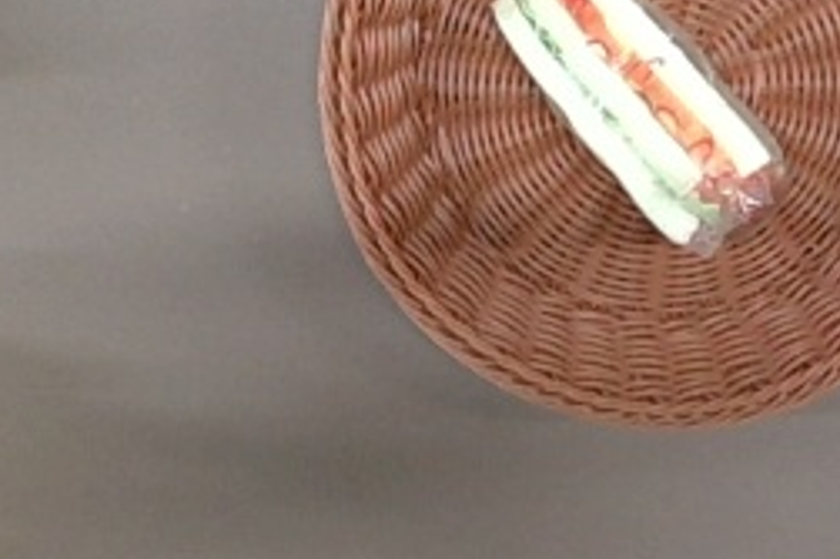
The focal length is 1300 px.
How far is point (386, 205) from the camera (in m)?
0.559
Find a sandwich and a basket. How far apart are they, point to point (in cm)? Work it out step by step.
Sandwich: pixel (630, 88), depth ≈ 49.9 cm
Basket: pixel (486, 215), depth ≈ 59.5 cm
Difference across the image ≈ 7.4 cm
Depth difference = 59.5 - 49.9 = 9.6 cm
Total distance = sqrt(difference across the image^2 + depth difference^2) = sqrt(7.4^2 + 9.6^2) = 12.1 cm
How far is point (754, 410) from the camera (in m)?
0.577
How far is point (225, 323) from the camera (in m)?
0.625
